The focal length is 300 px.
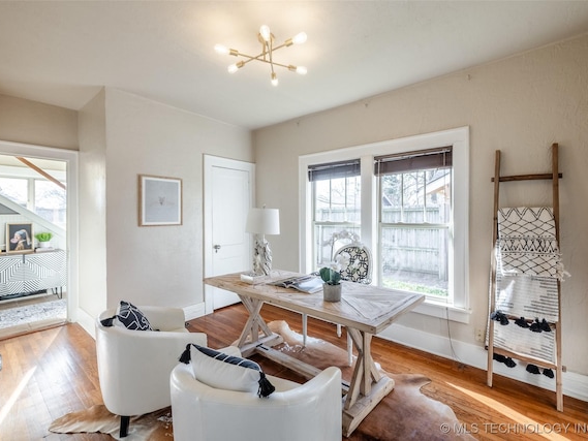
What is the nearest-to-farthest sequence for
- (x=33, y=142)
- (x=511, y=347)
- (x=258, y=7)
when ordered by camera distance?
(x=258, y=7) → (x=511, y=347) → (x=33, y=142)

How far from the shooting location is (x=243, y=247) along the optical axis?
455 centimetres

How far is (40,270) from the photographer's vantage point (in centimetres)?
460

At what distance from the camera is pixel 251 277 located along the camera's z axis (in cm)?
269

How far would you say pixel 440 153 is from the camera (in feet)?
9.42

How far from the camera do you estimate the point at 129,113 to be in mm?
3240

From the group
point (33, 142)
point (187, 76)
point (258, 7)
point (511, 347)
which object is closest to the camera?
point (258, 7)

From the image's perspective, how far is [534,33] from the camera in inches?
85.2

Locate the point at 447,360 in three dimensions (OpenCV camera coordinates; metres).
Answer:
(1.43, 1.30, 2.74)

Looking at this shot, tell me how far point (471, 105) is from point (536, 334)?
197cm

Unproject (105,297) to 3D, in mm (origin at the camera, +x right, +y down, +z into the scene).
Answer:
(-1944, 802, 3123)

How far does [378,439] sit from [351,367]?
2.59ft

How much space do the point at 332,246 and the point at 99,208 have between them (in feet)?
8.69

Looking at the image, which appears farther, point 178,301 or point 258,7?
point 178,301

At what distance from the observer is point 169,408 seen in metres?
2.14

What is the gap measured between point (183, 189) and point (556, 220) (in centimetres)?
371

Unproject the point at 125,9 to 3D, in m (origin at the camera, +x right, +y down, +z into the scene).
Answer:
(-1.09, -1.37, 1.95)

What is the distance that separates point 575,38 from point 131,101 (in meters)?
3.99

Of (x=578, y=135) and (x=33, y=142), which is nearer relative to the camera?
(x=578, y=135)

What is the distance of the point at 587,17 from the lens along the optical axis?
1987 millimetres

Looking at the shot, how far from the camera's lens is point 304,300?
7.17 ft

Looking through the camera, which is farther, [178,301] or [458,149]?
[178,301]

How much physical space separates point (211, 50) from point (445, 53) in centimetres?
191
